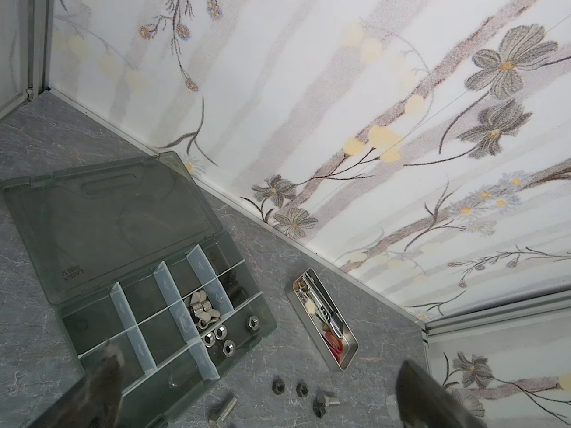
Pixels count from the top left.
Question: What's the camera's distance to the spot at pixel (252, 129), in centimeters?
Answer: About 56.2 centimeters from the camera.

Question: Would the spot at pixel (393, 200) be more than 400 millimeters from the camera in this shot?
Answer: yes

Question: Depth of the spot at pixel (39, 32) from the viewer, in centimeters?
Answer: 43.6 centimeters, roughly.

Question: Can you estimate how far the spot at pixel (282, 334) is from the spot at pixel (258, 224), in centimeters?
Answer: ~23.3 centimeters

